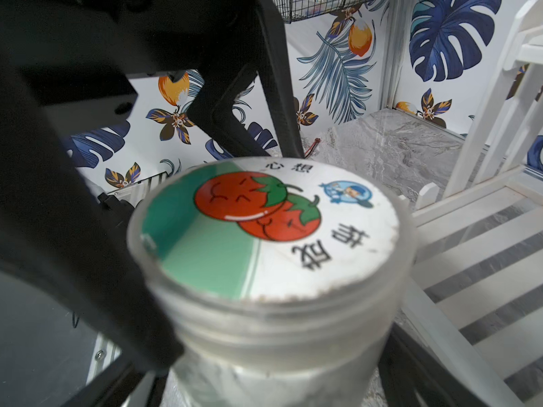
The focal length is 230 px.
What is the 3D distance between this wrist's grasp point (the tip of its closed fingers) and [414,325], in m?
0.13

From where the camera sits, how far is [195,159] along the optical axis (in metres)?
0.66

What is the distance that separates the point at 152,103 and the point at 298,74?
38.0 cm

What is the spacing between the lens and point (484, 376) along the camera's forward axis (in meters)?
0.14

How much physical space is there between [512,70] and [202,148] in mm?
618

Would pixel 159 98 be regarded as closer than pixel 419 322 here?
No

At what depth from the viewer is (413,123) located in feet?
2.04

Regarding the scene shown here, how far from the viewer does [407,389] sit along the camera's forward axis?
7.8 centimetres

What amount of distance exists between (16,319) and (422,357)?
0.59 meters

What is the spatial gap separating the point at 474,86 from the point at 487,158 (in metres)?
0.43

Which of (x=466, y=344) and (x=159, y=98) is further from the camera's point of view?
(x=159, y=98)

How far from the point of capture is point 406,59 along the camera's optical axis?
0.64m

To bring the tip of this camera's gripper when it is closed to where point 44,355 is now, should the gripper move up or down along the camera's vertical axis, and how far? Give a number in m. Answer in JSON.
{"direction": "down", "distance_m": 0.157}

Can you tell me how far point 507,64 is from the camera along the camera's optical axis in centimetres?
15.5

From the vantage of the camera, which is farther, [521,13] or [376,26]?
[376,26]

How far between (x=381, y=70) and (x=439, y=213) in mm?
610

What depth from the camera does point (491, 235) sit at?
0.702 ft

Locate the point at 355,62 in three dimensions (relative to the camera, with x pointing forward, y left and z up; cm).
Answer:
(64.4, -24.3, 38.0)

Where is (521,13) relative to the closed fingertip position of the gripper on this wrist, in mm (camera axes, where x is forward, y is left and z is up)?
(47, -161, 165)

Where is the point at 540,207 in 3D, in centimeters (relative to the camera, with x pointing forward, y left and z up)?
(22.2, -27.0, -0.4)

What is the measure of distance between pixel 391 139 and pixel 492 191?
0.37m

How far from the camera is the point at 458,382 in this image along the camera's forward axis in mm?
61

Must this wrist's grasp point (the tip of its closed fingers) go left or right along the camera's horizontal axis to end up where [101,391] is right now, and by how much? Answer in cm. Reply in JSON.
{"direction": "left", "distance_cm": 4.6}

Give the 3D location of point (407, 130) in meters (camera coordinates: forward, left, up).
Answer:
(0.601, -0.364, 0.183)

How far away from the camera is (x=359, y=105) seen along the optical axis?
727 millimetres

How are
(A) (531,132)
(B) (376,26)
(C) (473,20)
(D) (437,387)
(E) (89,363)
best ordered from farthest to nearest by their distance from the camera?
1. (B) (376,26)
2. (C) (473,20)
3. (E) (89,363)
4. (A) (531,132)
5. (D) (437,387)

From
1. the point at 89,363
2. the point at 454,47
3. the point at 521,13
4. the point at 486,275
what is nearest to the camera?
the point at 521,13
